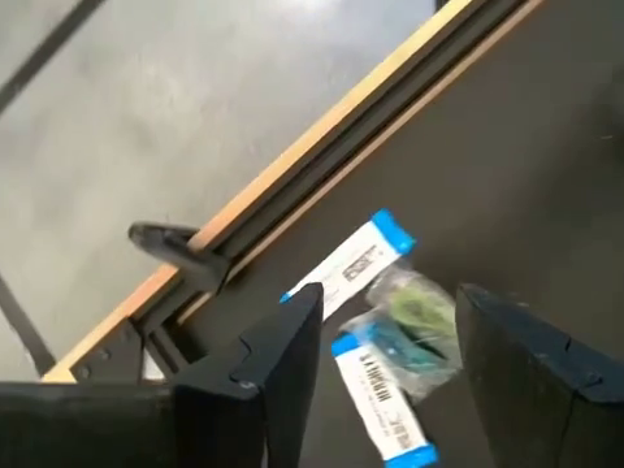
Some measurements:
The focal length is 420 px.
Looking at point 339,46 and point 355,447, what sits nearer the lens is point 355,447.
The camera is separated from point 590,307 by 0.237 meters.
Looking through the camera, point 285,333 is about 0.079 meters away.
